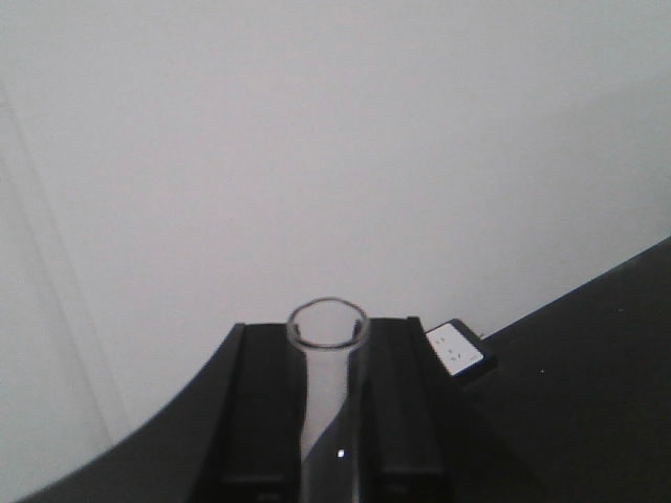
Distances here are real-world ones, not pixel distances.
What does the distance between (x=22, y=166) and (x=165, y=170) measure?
0.16 m

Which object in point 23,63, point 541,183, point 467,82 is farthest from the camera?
point 541,183

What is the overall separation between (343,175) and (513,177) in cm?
37.9

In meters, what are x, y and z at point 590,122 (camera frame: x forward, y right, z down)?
(1.090, 0.555, -0.225)

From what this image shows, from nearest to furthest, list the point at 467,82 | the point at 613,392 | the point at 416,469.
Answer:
the point at 416,469 → the point at 613,392 → the point at 467,82

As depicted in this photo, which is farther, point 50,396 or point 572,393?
point 572,393

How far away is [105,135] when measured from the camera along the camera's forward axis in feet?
2.10

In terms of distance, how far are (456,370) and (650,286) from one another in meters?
0.51

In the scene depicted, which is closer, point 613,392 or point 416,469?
point 416,469

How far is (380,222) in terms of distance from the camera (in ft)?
2.78

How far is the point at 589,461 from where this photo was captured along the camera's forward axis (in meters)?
0.63

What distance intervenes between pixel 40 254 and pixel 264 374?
60.2 cm

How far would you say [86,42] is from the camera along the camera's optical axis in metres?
0.62

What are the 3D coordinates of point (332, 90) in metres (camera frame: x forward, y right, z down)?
(0.794, 0.012, -0.213)

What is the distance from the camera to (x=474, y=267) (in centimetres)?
96.2

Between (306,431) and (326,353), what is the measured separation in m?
0.02

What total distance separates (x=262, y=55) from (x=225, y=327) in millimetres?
390

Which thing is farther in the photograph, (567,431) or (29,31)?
(567,431)

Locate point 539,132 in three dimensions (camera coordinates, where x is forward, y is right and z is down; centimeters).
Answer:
(101.8, 41.9, -19.0)

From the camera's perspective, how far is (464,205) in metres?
0.94

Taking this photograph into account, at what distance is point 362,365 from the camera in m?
0.10

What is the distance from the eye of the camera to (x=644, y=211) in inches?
47.30

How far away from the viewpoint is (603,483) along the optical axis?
1.951 feet
